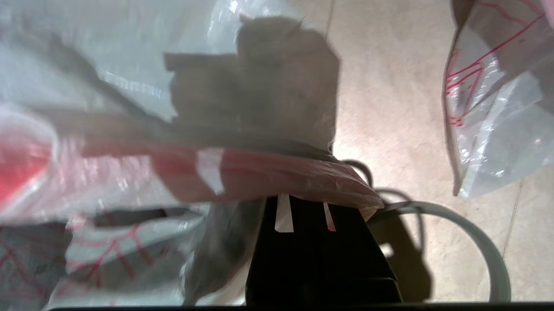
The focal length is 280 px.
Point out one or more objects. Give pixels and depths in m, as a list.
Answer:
- new bag [497,108]: 0.328 m

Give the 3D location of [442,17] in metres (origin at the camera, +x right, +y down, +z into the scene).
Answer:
(0.223, -0.188, 0.376)

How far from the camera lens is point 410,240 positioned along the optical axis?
395 millimetres

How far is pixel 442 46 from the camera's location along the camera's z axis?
379mm

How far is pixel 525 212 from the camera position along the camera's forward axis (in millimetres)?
385

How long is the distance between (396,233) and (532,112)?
8.48 inches

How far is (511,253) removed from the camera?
388 mm

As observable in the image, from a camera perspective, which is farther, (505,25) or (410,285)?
(410,285)

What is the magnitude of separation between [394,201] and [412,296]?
0.132 m

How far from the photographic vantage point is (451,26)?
376mm

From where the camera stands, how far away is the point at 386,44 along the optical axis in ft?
1.251

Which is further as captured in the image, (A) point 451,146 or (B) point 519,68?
(A) point 451,146

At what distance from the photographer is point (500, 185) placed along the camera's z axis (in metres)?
0.349

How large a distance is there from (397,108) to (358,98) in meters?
0.056

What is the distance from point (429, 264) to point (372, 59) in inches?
11.86

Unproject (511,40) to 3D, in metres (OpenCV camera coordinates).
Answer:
(0.264, -0.131, 0.313)

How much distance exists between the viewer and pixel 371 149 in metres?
0.392

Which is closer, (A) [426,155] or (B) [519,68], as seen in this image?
(B) [519,68]
